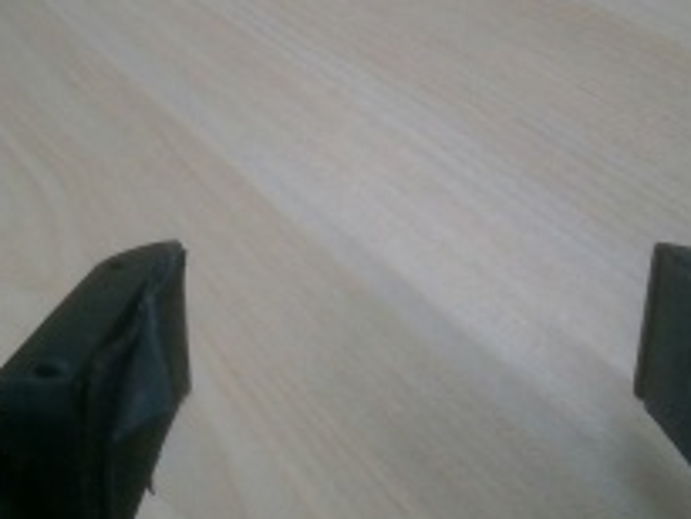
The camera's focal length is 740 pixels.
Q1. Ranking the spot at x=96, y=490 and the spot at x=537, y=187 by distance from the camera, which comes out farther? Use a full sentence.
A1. Of the spot at x=96, y=490 and the spot at x=537, y=187, the more distant from the viewpoint is the spot at x=537, y=187.

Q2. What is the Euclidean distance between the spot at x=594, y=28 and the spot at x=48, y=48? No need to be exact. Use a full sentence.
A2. The distance from the spot at x=594, y=28 to the spot at x=48, y=48 is 148 millimetres.

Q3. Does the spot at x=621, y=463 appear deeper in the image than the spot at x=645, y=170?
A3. Nope.

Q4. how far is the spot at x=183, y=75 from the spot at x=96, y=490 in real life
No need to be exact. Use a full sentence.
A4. The vector from the spot at x=96, y=490 to the spot at x=183, y=75 has a length of 137 millimetres.

